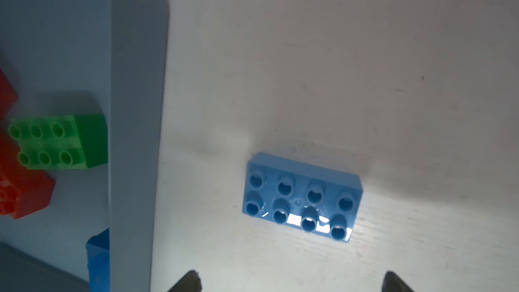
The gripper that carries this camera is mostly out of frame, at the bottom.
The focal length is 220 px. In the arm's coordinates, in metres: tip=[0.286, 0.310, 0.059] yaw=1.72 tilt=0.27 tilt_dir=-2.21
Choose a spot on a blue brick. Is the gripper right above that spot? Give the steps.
Blue brick: pixel (300, 195)
Spot straight below the gripper: (301, 220)
Error right in the picture ≈ 0.002 m
Error up in the picture ≈ 0.028 m
Picture right, in the arm's axes = (cos(yaw), sin(yaw)) = (cos(1.72), sin(1.72)) = (-0.149, 0.989)
Picture up, in the arm's axes = (-sin(yaw), cos(yaw)) = (-0.989, -0.149)
Move = error right × picture right + error up × picture up = 0.002 × (-0.149, 0.989) + 0.028 × (-0.989, -0.149) = (-0.028, -0.002) m
Target = tip + move = (0.286, 0.310) + (-0.028, -0.002) = (0.258, 0.308) m
Distance to move = √((-0.028)² + (-0.002)²) = 0.028 m
Lined up (within 0.02 m)? 0.028 ≥ 0.02, so no
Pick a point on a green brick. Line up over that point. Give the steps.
Green brick: pixel (61, 142)
Spot straight below the gripper: (301, 220)
Error right in the picture ≈ -0.153 m
Error up in the picture ≈ 0.046 m
Picture right, in the arm's axes = (cos(yaw), sin(yaw)) = (cos(1.72), sin(1.72)) = (-0.149, 0.989)
Picture up, in the arm's axes = (-sin(yaw), cos(yaw)) = (-0.989, -0.149)
Move = error right × picture right + error up × picture up = -0.153 × (-0.149, 0.989) + 0.046 × (-0.989, -0.149) = (-0.023, -0.158) m
Target = tip + move = (0.286, 0.310) + (-0.023, -0.158) = (0.263, 0.152) m
Distance to move = √((-0.023)² + (-0.158)²) = 0.160 m
Already lined up (within 0.02 m)? 0.160 ≥ 0.02, so no
